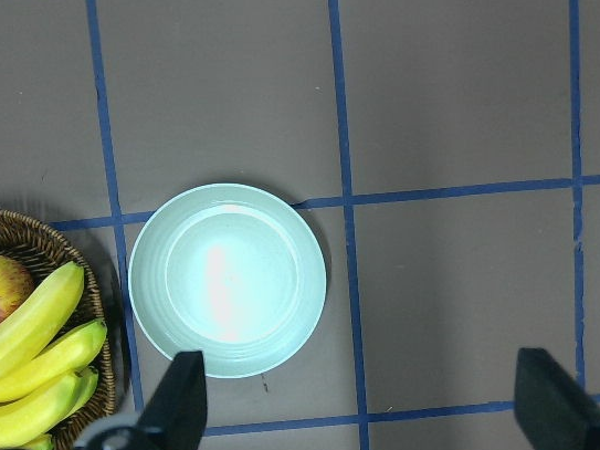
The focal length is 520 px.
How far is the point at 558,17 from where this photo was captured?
20.11 inches

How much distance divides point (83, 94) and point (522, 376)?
20.04 inches

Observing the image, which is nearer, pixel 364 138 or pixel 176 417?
pixel 176 417

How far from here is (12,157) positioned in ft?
1.759

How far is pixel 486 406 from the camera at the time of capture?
55.2cm

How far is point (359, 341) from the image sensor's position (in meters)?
0.548

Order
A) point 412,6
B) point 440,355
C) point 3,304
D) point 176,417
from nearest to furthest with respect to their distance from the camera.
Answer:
point 176,417 < point 3,304 < point 412,6 < point 440,355

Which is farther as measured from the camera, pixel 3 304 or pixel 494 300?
pixel 494 300

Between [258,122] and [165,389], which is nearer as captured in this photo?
[165,389]

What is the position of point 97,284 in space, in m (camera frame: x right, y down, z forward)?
(-0.197, 0.058, 0.512)

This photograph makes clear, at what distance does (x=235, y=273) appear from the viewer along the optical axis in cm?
53.6

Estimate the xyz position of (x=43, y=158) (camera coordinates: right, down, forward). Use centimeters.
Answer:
(-25.9, -6.7, 53.6)

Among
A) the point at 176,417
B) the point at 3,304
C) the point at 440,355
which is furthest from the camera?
the point at 440,355

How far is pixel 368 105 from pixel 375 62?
4.3cm

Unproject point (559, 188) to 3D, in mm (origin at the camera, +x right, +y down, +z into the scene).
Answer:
(270, -38, 527)

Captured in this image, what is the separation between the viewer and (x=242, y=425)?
55.9cm

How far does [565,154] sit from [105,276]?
0.493m

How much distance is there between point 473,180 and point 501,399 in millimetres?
241

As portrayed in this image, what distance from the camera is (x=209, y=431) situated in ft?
1.840

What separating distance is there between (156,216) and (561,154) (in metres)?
0.416

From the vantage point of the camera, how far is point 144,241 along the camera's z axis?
52.0cm

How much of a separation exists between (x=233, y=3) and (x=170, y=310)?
314 mm

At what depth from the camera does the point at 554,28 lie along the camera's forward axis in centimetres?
51.2
